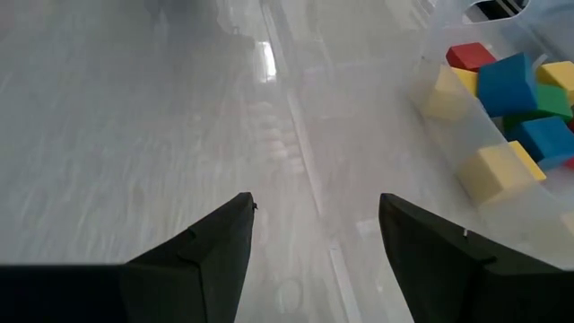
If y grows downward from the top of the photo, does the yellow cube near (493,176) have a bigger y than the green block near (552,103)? yes
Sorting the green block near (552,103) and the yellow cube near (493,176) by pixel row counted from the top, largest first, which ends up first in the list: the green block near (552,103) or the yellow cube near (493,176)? the yellow cube
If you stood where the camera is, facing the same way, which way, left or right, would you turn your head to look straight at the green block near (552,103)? right
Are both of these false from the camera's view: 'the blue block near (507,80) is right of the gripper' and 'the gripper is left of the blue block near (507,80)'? no
